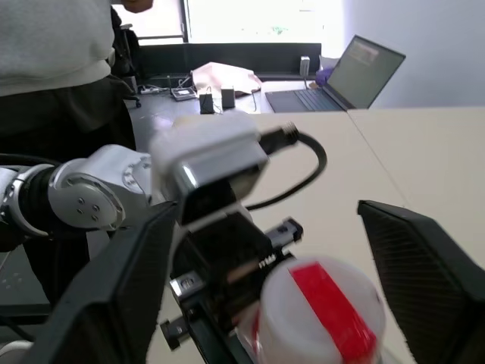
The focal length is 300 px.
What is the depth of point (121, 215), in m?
0.221
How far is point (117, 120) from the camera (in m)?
0.725
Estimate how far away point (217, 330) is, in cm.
13.8
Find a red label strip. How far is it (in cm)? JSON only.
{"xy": [354, 339], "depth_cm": 8.4}
